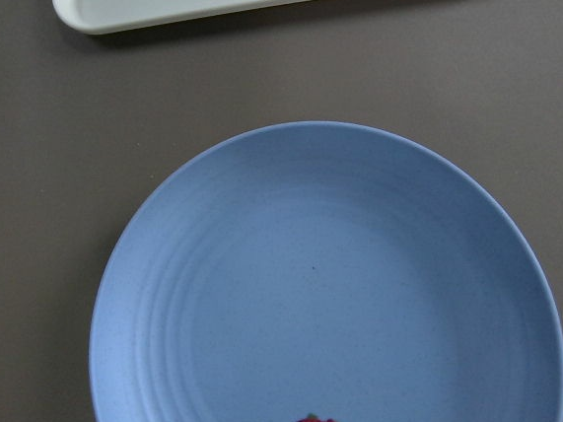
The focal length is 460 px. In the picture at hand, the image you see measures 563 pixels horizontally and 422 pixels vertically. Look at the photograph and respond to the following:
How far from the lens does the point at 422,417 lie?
0.743 feet

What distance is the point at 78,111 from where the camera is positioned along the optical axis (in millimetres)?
294

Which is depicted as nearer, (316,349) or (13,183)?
(316,349)

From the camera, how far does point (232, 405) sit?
0.802 ft

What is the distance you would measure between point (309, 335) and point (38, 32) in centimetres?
27.2

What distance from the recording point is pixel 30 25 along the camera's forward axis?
0.313m

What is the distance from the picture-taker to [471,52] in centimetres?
25.4

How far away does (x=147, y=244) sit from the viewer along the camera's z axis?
0.815 feet

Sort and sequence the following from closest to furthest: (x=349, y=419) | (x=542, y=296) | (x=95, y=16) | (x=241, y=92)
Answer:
(x=542, y=296), (x=349, y=419), (x=241, y=92), (x=95, y=16)

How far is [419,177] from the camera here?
226 mm

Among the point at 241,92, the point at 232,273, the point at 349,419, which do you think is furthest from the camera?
the point at 241,92

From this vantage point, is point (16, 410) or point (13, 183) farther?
point (13, 183)

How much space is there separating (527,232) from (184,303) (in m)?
0.184

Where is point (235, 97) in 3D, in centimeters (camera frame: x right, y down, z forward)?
(-2.8, -6.9, 27.6)

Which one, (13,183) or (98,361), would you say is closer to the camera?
(98,361)

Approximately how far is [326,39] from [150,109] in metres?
0.117

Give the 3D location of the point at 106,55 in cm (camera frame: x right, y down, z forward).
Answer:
(-11.5, -10.2, 29.7)

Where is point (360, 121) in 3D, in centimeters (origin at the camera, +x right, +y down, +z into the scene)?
(4.5, -5.1, 26.0)

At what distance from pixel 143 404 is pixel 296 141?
160 mm

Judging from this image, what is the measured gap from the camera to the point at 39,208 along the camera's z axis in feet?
0.945

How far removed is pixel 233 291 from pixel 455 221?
122 millimetres

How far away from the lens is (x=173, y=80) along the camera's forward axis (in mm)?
286

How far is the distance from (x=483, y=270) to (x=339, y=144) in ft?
0.306
